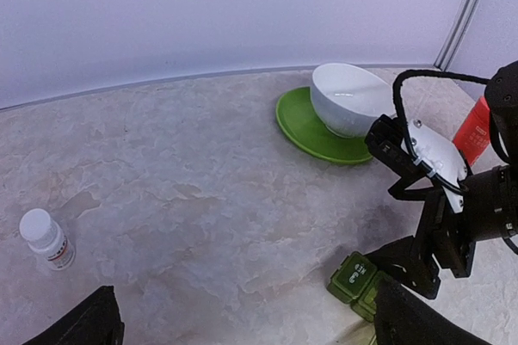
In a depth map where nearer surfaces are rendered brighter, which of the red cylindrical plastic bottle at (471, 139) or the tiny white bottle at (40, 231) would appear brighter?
the tiny white bottle
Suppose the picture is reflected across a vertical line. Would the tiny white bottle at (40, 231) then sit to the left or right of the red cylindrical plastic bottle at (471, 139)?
right
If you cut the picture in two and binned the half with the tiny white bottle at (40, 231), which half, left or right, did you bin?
left
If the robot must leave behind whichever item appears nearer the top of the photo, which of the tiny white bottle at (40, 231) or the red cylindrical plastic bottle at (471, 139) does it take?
the tiny white bottle
